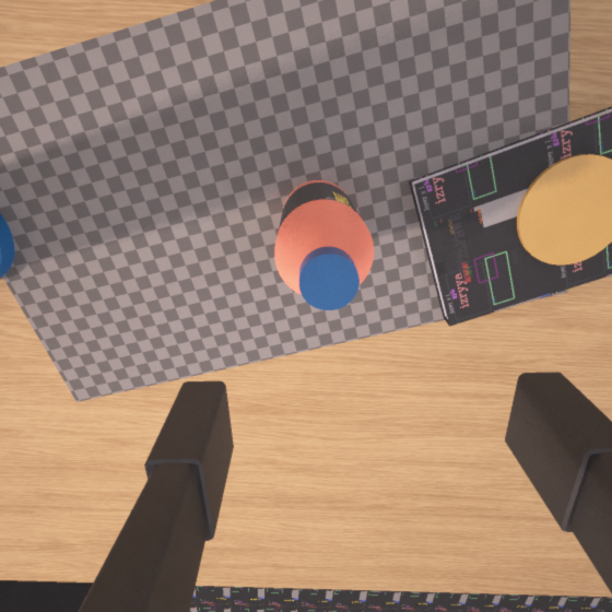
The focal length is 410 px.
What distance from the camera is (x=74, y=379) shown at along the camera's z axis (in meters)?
0.41

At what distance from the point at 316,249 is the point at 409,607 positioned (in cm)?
231.6

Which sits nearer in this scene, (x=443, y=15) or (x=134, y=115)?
(x=443, y=15)

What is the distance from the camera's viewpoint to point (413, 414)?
17.08 inches

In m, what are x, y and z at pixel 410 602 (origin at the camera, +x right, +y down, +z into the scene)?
(0.493, 1.402, 1.921)

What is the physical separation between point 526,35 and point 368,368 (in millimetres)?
299

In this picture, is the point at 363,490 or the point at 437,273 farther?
the point at 363,490

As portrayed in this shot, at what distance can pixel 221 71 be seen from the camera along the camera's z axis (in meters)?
0.30

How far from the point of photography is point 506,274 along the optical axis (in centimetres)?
34.8

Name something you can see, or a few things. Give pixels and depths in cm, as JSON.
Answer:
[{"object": "bottle", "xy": [322, 235], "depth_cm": 21.7}, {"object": "book", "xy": [486, 223], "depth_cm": 33.0}, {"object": "coaster", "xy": [568, 210], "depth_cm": 32.2}]

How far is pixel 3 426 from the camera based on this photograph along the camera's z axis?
435 mm

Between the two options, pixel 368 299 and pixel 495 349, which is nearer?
pixel 368 299

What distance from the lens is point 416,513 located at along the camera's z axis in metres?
0.49

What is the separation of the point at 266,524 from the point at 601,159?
1.656ft

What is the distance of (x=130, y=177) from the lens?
331 millimetres

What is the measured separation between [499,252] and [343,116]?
170 mm

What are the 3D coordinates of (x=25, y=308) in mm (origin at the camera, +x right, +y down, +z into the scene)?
(-260, 3, 378)

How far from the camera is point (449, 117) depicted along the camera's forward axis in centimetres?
31.5
